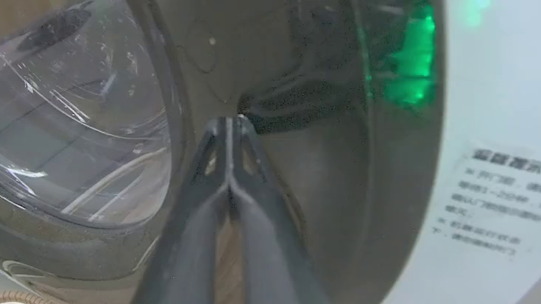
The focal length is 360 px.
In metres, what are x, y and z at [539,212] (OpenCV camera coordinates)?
(0.094, 0.021, 0.139)

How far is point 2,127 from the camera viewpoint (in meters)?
0.305

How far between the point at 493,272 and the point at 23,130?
14.02 inches

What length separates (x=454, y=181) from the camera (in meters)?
0.137

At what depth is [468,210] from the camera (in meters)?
0.146

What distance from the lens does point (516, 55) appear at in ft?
0.347

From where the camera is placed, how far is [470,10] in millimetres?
100

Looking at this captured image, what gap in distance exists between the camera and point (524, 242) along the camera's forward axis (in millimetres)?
148

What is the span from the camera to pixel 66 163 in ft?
0.994

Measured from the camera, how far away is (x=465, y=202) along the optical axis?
14.4 centimetres

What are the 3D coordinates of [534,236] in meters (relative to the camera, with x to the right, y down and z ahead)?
(0.096, 0.030, 0.145)

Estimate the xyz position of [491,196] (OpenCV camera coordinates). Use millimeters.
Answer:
(78, 16, 140)

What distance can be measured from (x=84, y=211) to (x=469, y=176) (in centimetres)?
26.6

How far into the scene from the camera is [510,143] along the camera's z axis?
0.411ft
